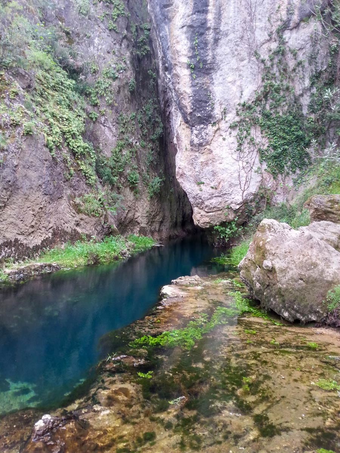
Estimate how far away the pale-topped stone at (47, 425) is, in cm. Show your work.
Endpoints: (32, 439), (58, 418)
Real size ≈ 36.3 cm
Size in pixels = √((58 - 32)² + (439 - 418)²) = 33 px
Focal length ≈ 310 px
Distance = focal length × real size / size in pixels = 310 × 36.3 / 33 = 341.0 cm
